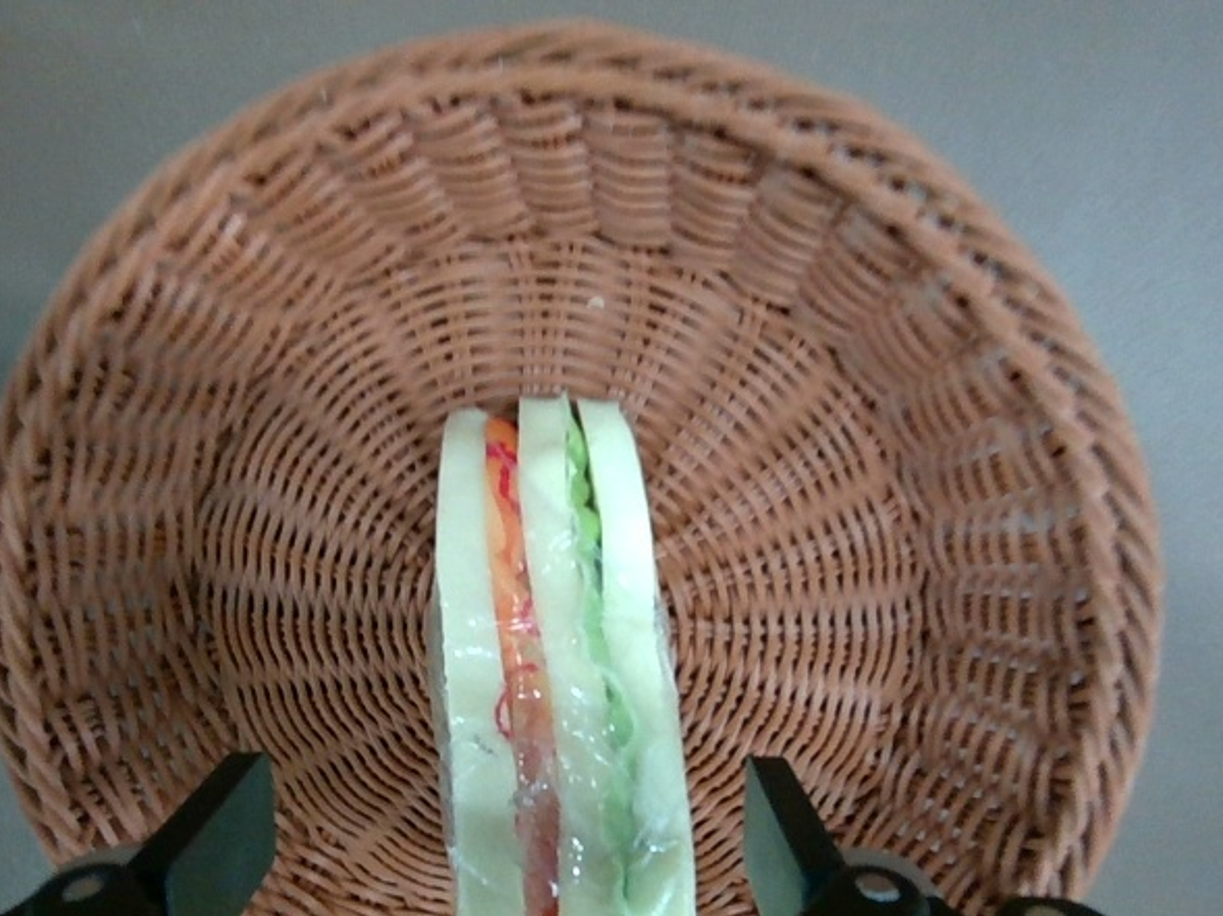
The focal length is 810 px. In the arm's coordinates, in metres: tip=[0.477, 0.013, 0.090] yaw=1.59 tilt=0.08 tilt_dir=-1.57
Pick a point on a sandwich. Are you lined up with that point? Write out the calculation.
Sandwich: at (553, 676)
Going straight down, the gripper lands at: (527, 723)
Offset right in the image ~ 0.005 m
Offset up in the image ~ 0.010 m
Image right, in the arm's axes = (cos(yaw), sin(yaw)) = (cos(1.59), sin(1.59)) = (-0.019, 1.000)
Image up, in the arm's axes = (-sin(yaw), cos(yaw)) = (-1.000, -0.019)
Move = offset right * image right + offset up * image up = 0.005 * (-0.019, 1.000) + 0.010 * (-1.000, -0.019) = (-0.010, 0.005) m
New position = tip + move = (0.477, 0.013) + (-0.010, 0.005) = (0.467, 0.018) m
Length of the move = sqrt((-0.010)**2 + 0.005**2) = 0.011 m
Lined up (within 0.02 m)? 0.011 < 0.02, so yes
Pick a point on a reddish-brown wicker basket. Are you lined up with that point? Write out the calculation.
Reddish-brown wicker basket: at (904, 514)
Going straight down, the gripper lands at: (527, 723)
Offset right in the image ~ 0.101 m
Offset up in the image ~ 0.039 m
Image right, in the arm's axes = (cos(yaw), sin(yaw)) = (cos(1.59), sin(1.59)) = (-0.019, 1.000)
Image up, in the arm's axes = (-sin(yaw), cos(yaw)) = (-1.000, -0.019)
Move = offset right * image right + offset up * image up = 0.101 * (-0.019, 1.000) + 0.039 * (-1.000, -0.019) = (-0.041, 0.100) m
New position = tip + move = (0.477, 0.013) + (-0.041, 0.100) = (0.436, 0.113) m
Length of the move = sqrt((-0.041)**2 + 0.100**2) = 0.108 m
Lined up (within 0.02 m)? 0.108 >= 0.02, so no
